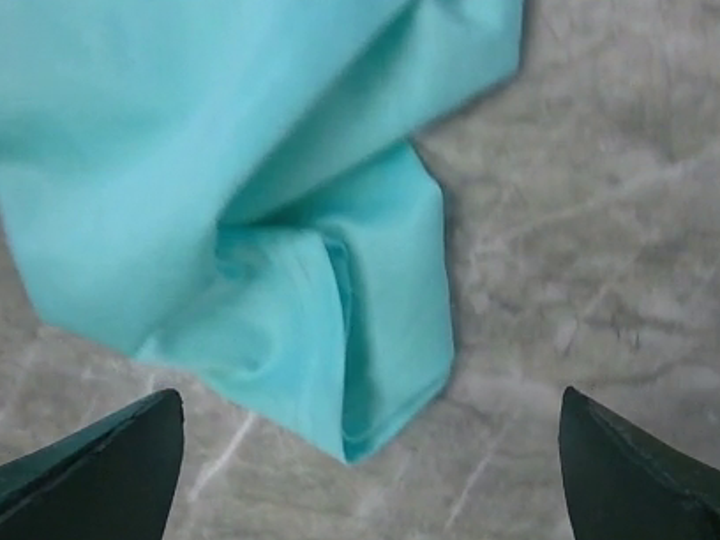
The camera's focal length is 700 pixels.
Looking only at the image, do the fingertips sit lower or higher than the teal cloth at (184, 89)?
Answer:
lower
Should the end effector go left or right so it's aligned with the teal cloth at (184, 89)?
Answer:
left
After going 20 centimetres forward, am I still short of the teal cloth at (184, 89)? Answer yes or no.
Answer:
no
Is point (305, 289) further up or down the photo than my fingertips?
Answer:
up
